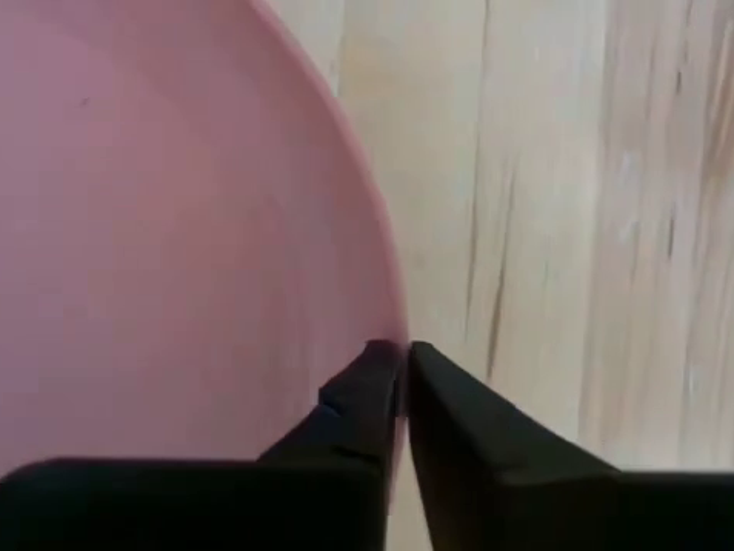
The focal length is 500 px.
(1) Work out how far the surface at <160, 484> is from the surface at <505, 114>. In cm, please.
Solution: Around 14.8 centimetres.
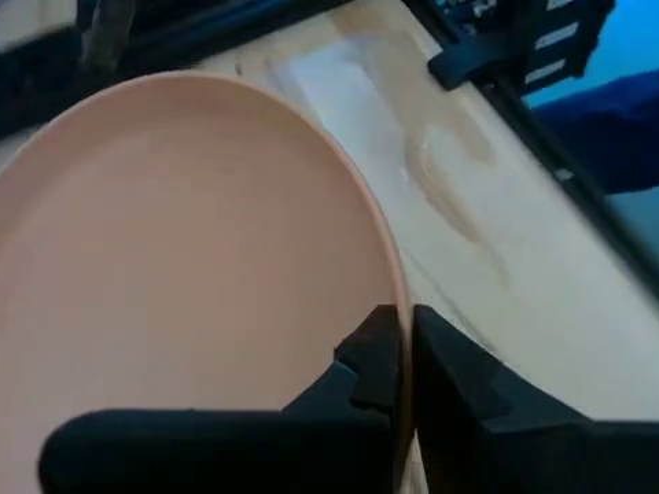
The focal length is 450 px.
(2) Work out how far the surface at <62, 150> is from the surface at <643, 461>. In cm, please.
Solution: Around 17.8 centimetres.
